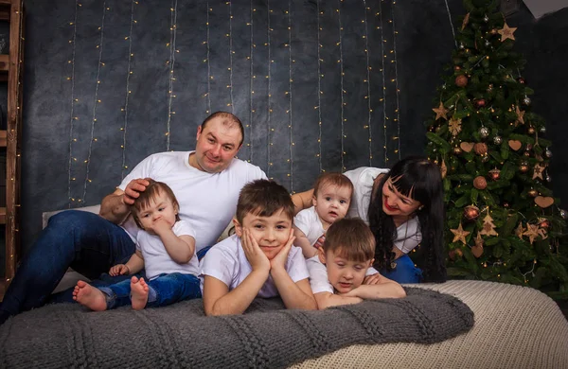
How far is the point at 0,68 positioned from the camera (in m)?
3.11

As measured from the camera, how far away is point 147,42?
145 inches

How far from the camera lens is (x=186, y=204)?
2154 millimetres

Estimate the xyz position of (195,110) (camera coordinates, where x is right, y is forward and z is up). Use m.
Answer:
(-0.68, 3.74, 0.57)

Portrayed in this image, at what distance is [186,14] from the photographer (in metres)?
3.76

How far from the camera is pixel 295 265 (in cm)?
172

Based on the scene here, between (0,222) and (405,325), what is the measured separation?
2.71 meters

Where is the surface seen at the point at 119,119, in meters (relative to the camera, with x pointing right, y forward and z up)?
(-1.21, 3.60, 0.48)

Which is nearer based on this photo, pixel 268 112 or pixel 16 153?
pixel 16 153

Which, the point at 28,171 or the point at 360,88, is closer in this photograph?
the point at 28,171

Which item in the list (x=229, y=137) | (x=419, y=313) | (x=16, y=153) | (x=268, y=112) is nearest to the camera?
(x=419, y=313)

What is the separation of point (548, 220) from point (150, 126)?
2.85m

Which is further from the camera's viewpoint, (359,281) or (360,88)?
(360,88)

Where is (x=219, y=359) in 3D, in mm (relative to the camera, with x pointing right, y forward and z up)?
(-152, 1150, -410)

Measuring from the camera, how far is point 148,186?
1.95 meters

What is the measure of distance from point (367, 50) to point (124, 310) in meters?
3.34

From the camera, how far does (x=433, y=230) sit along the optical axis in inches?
84.0

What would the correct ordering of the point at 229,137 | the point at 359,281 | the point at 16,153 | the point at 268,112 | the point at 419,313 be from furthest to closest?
1. the point at 268,112
2. the point at 16,153
3. the point at 229,137
4. the point at 359,281
5. the point at 419,313

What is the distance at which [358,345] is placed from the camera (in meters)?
1.33

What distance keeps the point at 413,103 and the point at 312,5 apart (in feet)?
3.96

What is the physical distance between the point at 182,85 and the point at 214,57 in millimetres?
343

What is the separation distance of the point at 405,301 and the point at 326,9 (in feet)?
10.2

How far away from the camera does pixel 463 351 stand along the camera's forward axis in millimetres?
1482
